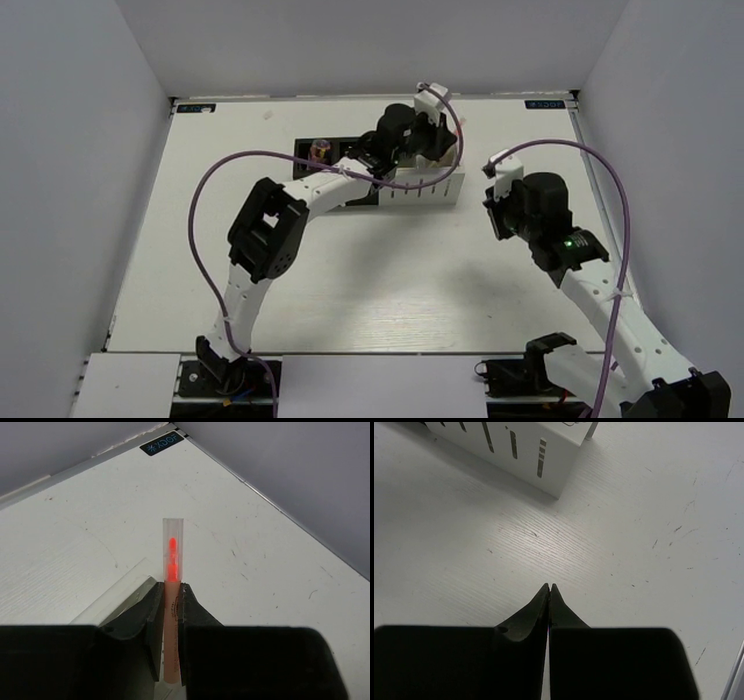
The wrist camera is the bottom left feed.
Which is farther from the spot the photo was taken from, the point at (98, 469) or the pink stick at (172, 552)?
the point at (98, 469)
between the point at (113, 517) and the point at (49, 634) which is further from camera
the point at (113, 517)
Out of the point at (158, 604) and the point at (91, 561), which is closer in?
the point at (158, 604)
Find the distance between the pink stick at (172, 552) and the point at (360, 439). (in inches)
16.7 in
